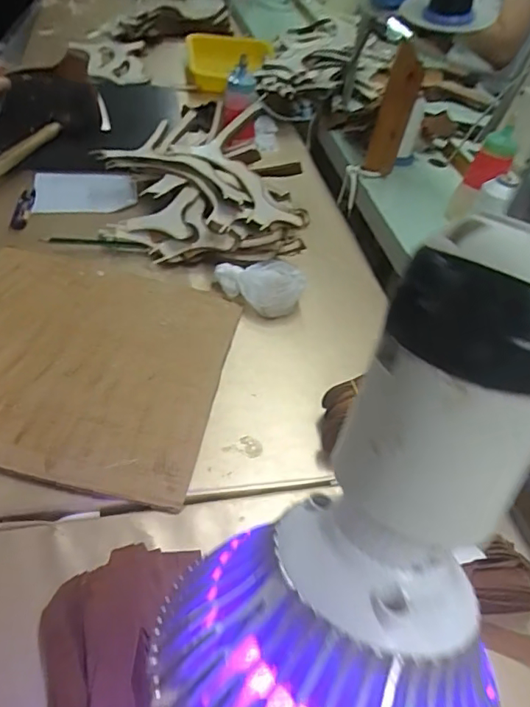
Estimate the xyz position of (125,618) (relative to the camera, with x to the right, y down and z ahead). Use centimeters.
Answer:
(-9.1, 17.2, 34.7)

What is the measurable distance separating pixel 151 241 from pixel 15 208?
0.205 m

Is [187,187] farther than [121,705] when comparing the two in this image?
Yes

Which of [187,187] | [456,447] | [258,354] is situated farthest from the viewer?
[187,187]

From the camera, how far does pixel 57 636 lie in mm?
342

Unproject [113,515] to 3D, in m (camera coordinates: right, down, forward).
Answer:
(-0.123, 0.131, 0.434)

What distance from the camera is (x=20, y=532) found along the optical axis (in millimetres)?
410

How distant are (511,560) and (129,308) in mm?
437

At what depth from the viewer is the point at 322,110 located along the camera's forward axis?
92.2 centimetres

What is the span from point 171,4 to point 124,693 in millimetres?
1192

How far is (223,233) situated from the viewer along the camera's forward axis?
65.8 centimetres

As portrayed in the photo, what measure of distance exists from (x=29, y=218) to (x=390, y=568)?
0.706m

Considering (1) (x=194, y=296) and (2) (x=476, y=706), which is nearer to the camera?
(2) (x=476, y=706)

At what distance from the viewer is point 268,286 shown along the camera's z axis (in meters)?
0.620

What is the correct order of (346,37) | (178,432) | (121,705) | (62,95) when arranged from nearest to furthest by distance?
(121,705) < (178,432) < (62,95) < (346,37)

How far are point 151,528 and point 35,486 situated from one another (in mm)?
106

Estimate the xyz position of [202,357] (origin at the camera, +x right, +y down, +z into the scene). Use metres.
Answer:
(-0.066, 0.004, 0.563)

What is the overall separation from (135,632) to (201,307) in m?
0.359

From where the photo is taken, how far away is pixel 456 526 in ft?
0.337

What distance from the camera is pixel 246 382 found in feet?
1.818

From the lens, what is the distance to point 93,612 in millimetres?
351

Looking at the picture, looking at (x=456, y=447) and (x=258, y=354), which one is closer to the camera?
(x=456, y=447)

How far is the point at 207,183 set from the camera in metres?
0.711
